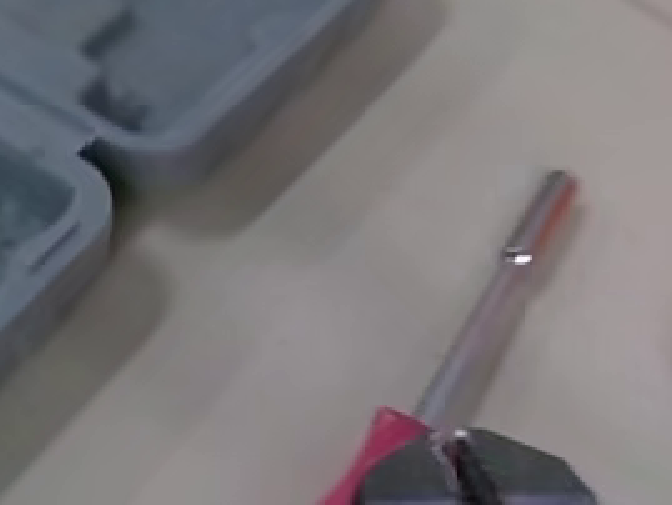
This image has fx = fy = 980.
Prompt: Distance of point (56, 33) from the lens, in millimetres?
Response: 261

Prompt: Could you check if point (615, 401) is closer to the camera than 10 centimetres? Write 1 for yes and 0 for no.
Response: 0

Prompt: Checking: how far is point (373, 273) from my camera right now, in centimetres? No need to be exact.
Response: 23

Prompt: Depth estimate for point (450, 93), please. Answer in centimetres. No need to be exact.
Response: 27

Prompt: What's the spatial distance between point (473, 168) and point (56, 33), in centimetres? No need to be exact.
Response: 11

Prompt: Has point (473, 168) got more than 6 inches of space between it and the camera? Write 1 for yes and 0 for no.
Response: 1

